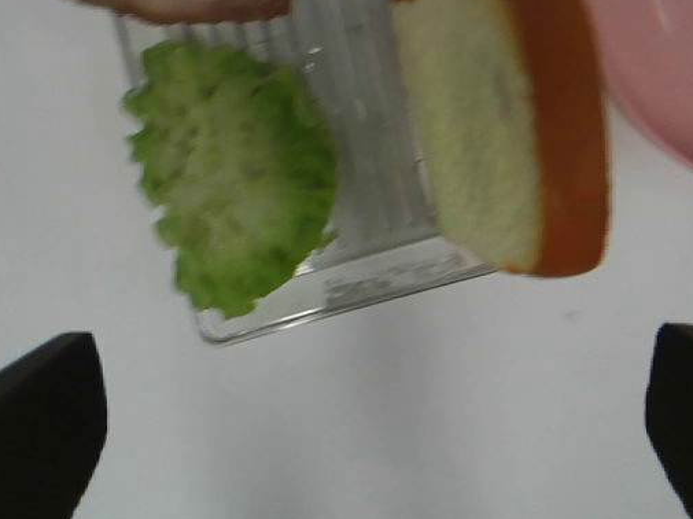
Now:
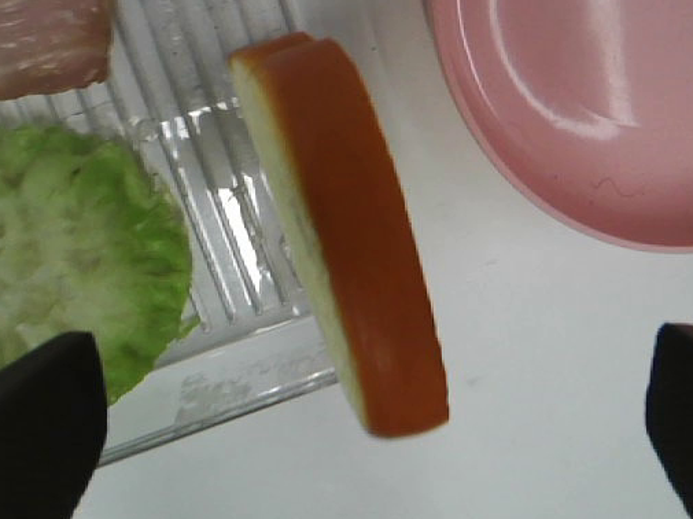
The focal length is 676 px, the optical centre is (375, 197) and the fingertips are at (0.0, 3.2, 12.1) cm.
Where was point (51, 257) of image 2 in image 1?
[229, 163]
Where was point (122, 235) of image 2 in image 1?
[284, 151]
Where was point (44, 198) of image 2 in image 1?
[228, 111]
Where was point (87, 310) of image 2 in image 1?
[251, 213]
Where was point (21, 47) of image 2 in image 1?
out of view
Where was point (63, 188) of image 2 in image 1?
[243, 105]
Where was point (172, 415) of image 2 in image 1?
[321, 302]
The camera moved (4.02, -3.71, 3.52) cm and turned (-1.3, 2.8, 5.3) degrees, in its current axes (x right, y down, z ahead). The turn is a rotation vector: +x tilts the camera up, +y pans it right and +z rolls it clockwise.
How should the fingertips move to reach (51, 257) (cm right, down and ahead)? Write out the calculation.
In image 1: (229, 163)
Lens distortion: small
Corrected for the turn = (229, 163) rotated by (1.3, -2.8, -5.3) degrees = (191, 162)
Shift in x = 191 - 51 = 140 px
Pixels from centre = 191 - 375 = -184 px
Depth = (focal length * move right - pixels from centre * move ahead) / shift = (676 * 4.02 - (-184) * 3.52) / 140 = (2717.52 - (-647.68)) / 140 = 3365.2 / 140 = 24.0 cm
Right of the camera: about -11.4 cm
Down from the camera: about 2.1 cm
From the fingertips = (right, down, depth) - fingertips = (-11.4, 2.1, 24.0) - (0.0, 3.2, 12.1) = (-11.4, -1.1, 11.9) cm
Is that point where the fingertips would close? no
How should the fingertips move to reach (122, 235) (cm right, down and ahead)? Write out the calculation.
In image 1: (284, 151)
Lens distortion: small
Corrected for the turn = (284, 151) rotated by (1.3, -2.8, -5.3) degrees = (245, 145)
Shift in x = 245 - 122 = 123 px
Pixels from centre = 245 - 375 = -130 px
Depth = (focal length * move right - pixels from centre * move ahead) / shift = (676 * 4.02 - (-130) * 3.52) / 123 = (2717.52 - (-457.6)) / 123 = 3175.12 / 123 = 25.8 cm
Right of the camera = (x - centre x) * depth / focal length = (122 - 375) * 25.8 / 676 = -9.7 cm
Down from the camera = (y - centre y) * depth / focal length = (235 - 197) * 25.8 / 676 = 1.5 cm
From the fingertips = (right, down, depth) - fingertips = (-9.7, 1.5, 25.8) - (0.0, 3.2, 12.1) = (-9.7, -1.7, 13.7) cm
Is that point where the fingertips would close? no
